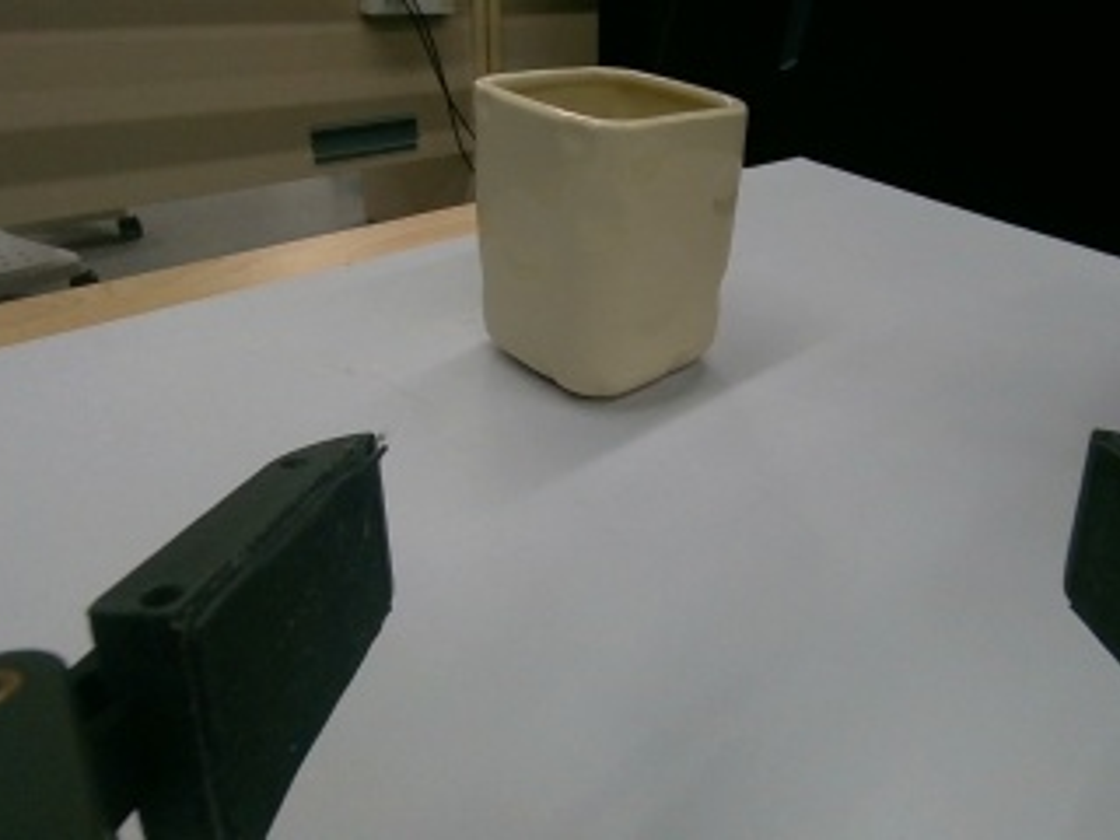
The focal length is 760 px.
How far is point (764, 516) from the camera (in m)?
0.254
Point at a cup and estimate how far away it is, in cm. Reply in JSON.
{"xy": [607, 225], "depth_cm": 25.5}
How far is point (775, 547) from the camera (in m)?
0.241
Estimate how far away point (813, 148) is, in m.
1.149
